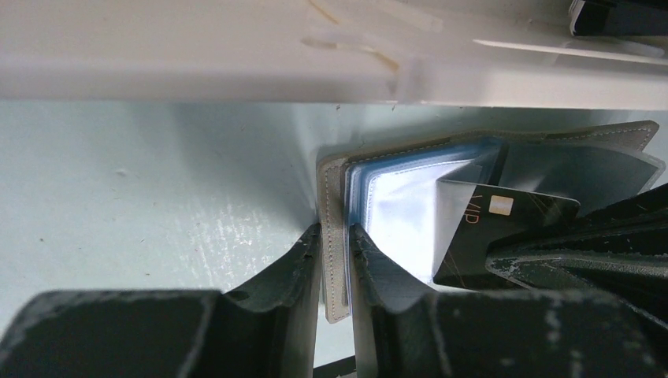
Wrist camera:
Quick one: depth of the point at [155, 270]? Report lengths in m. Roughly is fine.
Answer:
Around 0.14 m.
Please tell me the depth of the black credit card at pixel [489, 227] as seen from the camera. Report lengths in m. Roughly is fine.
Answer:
Around 0.16 m.
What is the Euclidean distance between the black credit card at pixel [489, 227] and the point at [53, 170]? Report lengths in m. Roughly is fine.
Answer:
Around 0.17 m.
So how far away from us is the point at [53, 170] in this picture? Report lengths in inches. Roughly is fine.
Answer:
Around 4 in.
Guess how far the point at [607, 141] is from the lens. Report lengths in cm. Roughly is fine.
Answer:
Around 16 cm.
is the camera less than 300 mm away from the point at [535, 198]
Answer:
Yes.
